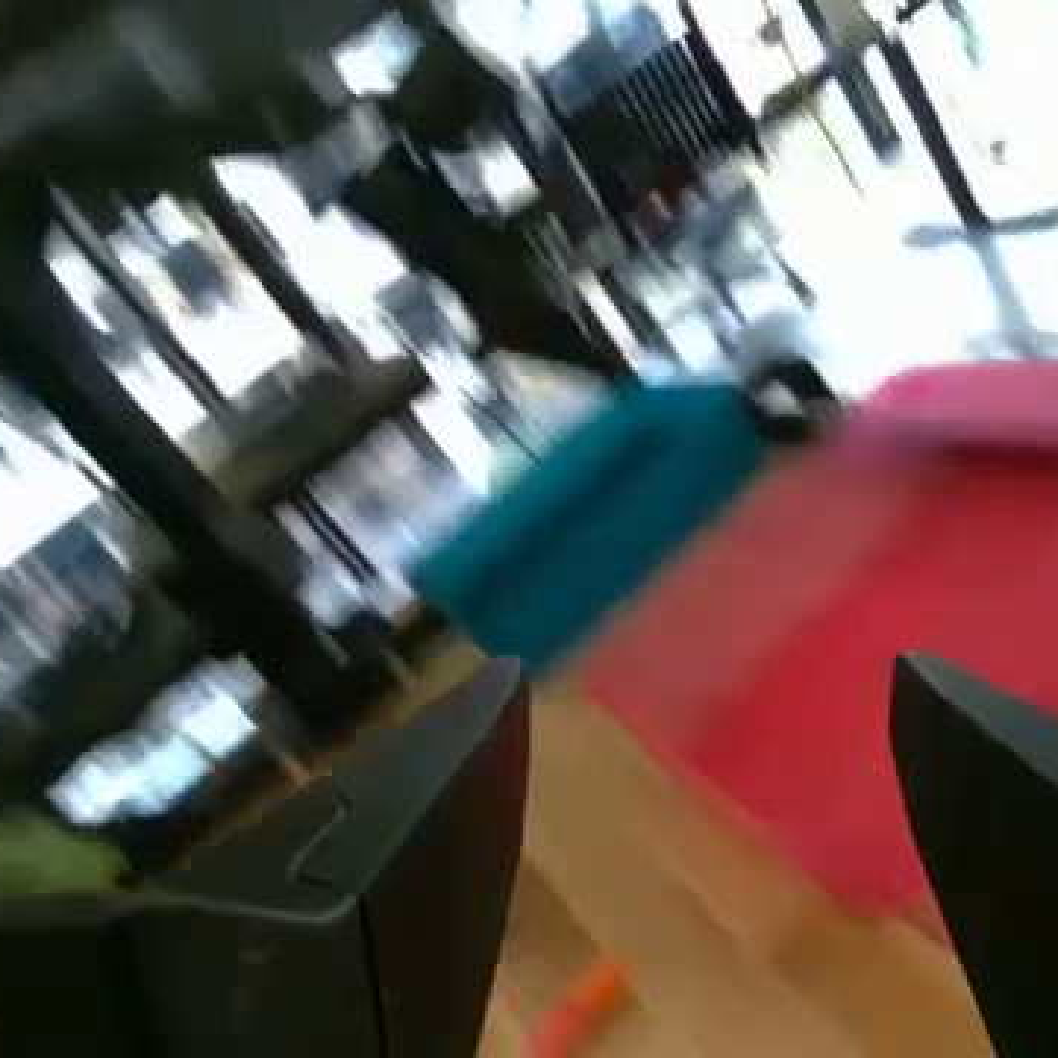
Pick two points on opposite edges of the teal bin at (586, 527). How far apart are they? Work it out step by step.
Physical size ≈ 24.8 cm
Edges: (465, 633), (732, 389)
Apparent size = √((732 - 465)² + (633 - 389)²) = 362 px
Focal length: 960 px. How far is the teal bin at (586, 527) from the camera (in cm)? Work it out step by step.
Distance = focal length · physical size / apparent size = 960 · 24.8 / 362 = 65.8 cm
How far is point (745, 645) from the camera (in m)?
0.505
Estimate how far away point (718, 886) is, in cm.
39.6
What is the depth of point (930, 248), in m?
3.384
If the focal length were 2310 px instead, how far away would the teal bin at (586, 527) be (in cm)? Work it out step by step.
Distance = focal length · physical size / apparent size = 2310 · 24.8 / 362 = 158.3 cm
